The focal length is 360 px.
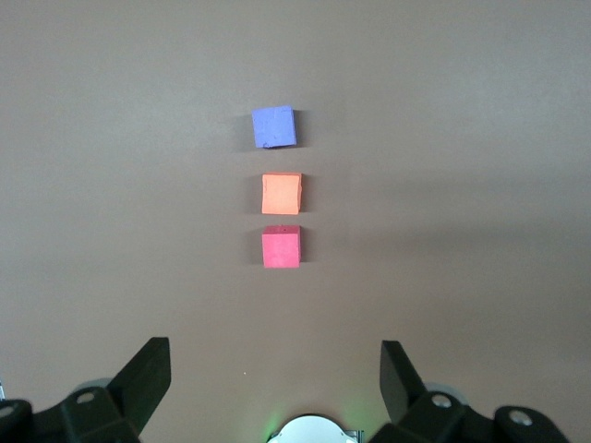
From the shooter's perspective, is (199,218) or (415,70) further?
(199,218)

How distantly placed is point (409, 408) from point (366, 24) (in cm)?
60.1

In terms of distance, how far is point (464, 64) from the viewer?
57.6 cm

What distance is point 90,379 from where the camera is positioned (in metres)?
0.74

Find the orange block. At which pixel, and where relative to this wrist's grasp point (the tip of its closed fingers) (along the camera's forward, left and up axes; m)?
(281, 194), offset (0.415, 0.018, 0.113)

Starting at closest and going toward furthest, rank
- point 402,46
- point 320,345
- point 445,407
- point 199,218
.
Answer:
point 445,407, point 402,46, point 199,218, point 320,345

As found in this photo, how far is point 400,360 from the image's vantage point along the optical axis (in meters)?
0.13

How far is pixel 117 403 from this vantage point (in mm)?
112

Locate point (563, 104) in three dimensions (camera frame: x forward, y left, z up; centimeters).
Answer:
(58.1, -43.5, 19.8)

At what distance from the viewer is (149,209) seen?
2.151 feet

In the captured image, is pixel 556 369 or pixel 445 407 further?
pixel 556 369

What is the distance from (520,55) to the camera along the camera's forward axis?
569mm

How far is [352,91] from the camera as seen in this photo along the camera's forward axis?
59.4 centimetres

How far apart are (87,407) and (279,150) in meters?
0.55

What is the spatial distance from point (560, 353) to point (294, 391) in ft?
1.71

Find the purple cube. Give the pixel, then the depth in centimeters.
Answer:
(275, 127), 55.6 centimeters

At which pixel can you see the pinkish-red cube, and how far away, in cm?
[281, 246], 59.8 cm

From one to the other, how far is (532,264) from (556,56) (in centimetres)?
34.8

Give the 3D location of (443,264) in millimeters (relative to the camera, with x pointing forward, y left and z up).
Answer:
(650, -265, -71)

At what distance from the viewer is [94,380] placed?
74.1cm
